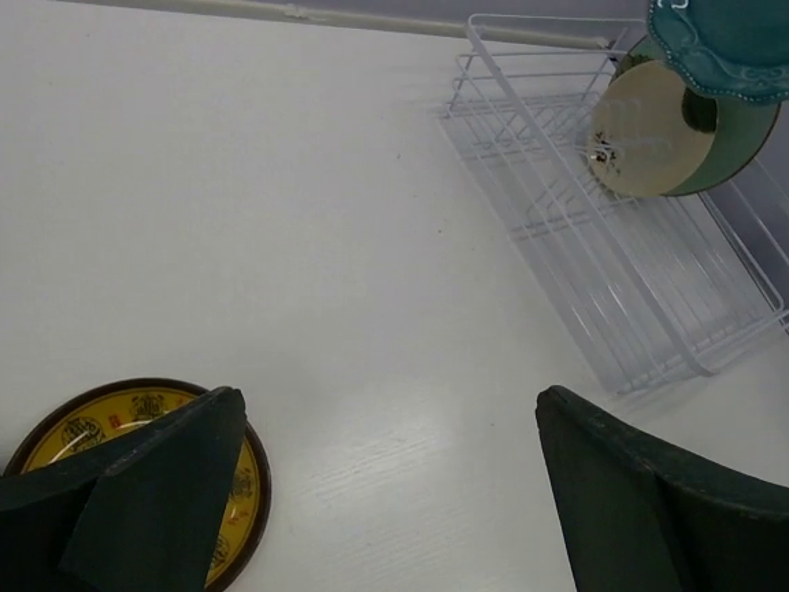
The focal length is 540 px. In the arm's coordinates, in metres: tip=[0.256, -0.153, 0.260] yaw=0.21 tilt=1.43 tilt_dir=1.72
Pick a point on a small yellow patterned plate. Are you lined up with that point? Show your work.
Small yellow patterned plate: at (121, 418)
Spot straight below the gripper: (268, 539)
Gap right in the image ≈ -0.102 m
Gap up in the image ≈ 0.066 m
Image right, in the arm's axes = (cos(yaw), sin(yaw)) = (cos(0.21), sin(0.21)) = (0.978, 0.208)
Image up, in the arm's axes = (-sin(yaw), cos(yaw)) = (-0.208, 0.978)
Move = gap right * image right + gap up * image up = -0.102 * (0.978, 0.208) + 0.066 * (-0.208, 0.978) = (-0.113, 0.043) m
Target = tip + move = (0.256, -0.153) + (-0.113, 0.043) = (0.143, -0.110) m
Length of the move = sqrt((-0.113)^2 + 0.043^2) = 0.121 m
Lined up (within 0.02 m)? 0.121 >= 0.02, so no
